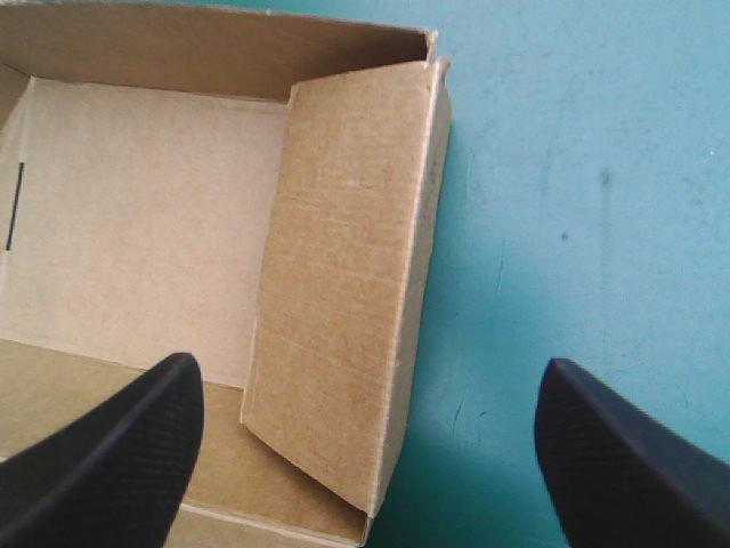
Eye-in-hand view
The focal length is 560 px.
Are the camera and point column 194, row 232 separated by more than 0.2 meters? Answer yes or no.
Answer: Yes
